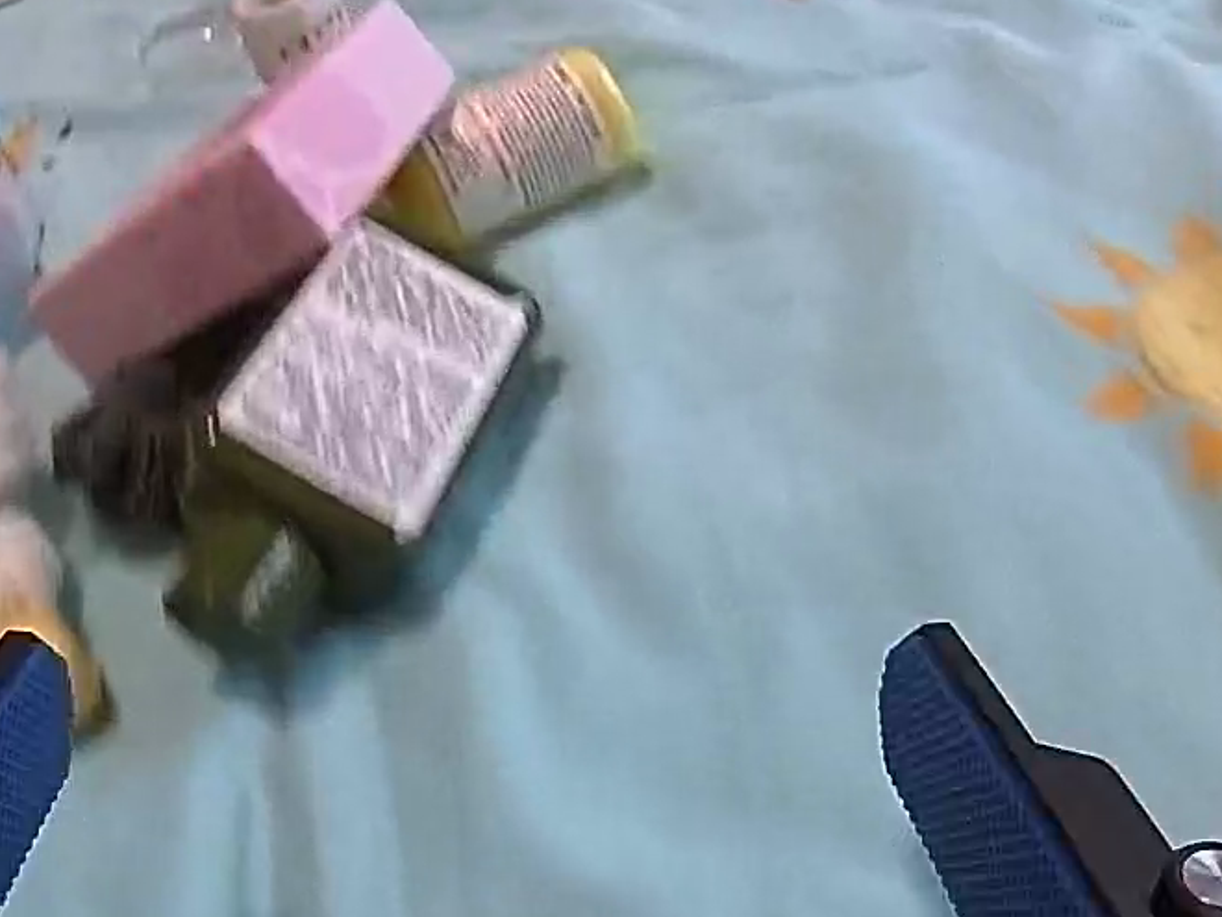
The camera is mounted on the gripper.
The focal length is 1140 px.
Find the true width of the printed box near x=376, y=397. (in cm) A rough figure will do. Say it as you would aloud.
four centimetres
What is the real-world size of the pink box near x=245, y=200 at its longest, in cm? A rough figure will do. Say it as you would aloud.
ten centimetres
